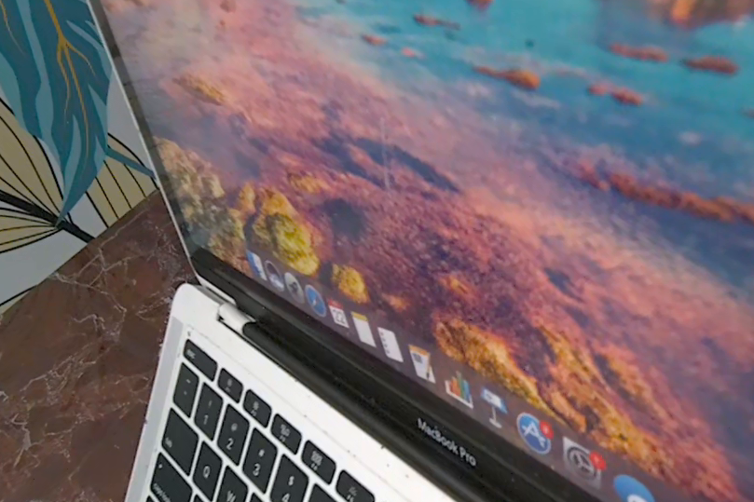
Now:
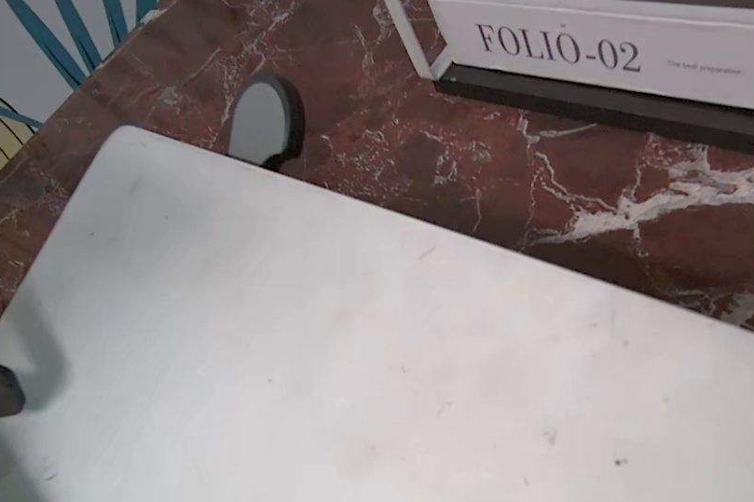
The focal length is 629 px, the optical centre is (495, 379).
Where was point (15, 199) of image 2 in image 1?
[130, 246]
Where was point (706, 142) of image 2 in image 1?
out of view
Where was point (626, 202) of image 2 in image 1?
hidden
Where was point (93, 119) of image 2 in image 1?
hidden
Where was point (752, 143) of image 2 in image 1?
out of view
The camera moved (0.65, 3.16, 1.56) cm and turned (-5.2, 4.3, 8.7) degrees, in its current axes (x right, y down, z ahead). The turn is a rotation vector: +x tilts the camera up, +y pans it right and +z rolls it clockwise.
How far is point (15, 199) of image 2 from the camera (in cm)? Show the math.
Match in image 1: (130, 246)
Lens distortion: small, but non-square pixels can throw off triangulation
Estimated depth ≈ 52.1 cm
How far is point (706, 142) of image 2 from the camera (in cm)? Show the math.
Match in image 1: out of view, so can't triangulate
Estimated depth ≈ 30.9 cm
